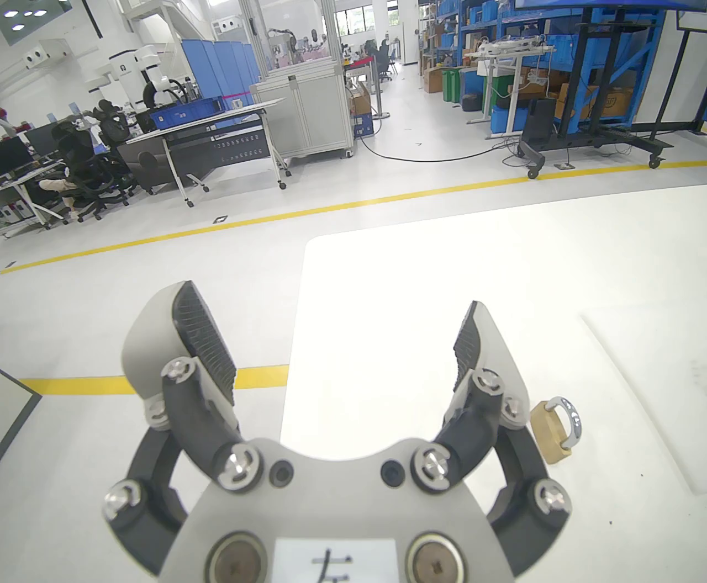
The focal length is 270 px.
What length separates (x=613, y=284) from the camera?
33.4 cm

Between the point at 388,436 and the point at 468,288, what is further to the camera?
the point at 468,288

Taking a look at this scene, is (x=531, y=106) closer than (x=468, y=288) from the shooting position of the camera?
No

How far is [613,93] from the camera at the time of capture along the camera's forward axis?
2.104 metres

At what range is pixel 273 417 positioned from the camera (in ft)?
3.540

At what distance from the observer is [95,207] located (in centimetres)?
353.5

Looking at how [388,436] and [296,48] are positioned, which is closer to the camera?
[388,436]

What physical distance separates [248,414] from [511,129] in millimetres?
3457

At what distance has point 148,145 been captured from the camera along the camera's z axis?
10.412 feet

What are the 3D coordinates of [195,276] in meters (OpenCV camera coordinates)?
(-1.102, -0.121, 1.938)

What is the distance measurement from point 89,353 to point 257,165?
2994 millimetres

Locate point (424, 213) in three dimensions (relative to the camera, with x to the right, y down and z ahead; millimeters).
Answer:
(604, -591, 1960)

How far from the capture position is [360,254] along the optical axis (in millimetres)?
471

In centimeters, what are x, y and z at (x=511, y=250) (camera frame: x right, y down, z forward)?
(26.8, -6.8, 41.5)

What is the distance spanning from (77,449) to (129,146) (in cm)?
369.4

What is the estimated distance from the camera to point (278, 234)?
2159 mm

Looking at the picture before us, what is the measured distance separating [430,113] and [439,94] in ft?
4.764

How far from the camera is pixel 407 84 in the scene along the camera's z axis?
19.794 ft

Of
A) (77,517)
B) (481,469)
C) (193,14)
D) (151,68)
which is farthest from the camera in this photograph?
(193,14)

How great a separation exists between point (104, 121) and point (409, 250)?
5059 mm

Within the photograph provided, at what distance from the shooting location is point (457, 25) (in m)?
5.173

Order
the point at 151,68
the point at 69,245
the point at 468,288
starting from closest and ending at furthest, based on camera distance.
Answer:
the point at 468,288
the point at 69,245
the point at 151,68

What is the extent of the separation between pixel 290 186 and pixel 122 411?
7.969 feet
